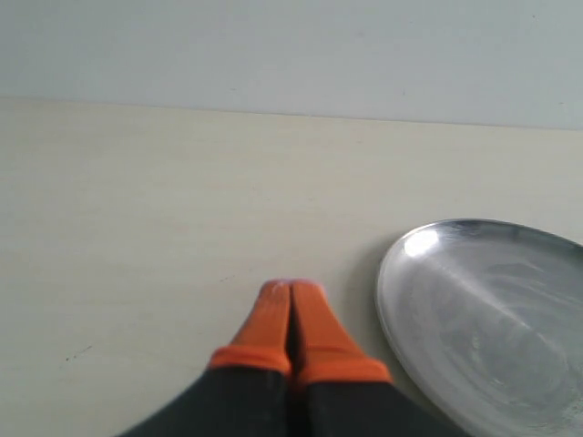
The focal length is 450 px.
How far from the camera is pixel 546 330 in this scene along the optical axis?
35.4cm

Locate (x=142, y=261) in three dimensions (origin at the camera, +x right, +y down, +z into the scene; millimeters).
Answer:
(-123, 53, 378)

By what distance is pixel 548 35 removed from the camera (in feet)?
2.02

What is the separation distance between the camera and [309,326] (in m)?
0.09

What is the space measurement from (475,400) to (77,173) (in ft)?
1.40

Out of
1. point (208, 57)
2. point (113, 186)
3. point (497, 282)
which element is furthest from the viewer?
point (208, 57)

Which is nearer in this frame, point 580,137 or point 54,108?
point 54,108

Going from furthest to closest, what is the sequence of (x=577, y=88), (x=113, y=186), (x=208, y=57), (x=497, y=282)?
(x=577, y=88)
(x=208, y=57)
(x=113, y=186)
(x=497, y=282)

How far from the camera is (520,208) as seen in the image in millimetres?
501

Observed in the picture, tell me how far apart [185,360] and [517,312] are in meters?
0.26

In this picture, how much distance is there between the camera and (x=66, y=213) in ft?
1.39

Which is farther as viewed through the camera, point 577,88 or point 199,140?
point 577,88

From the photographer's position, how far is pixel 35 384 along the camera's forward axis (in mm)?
280

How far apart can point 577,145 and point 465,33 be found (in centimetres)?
23.7

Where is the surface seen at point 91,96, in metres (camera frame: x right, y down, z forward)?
(-0.277, -0.142, 0.633)

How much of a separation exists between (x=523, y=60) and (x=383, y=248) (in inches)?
15.86

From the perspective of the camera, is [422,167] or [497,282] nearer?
[497,282]

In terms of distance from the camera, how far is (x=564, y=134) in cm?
69.1

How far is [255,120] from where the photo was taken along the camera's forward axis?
0.64 meters

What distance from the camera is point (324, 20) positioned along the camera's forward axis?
1.933ft

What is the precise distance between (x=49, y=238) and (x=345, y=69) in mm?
429

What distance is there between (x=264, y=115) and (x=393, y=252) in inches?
13.18

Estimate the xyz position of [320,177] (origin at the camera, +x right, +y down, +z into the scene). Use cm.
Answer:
(3.6, -2.4, 51.9)
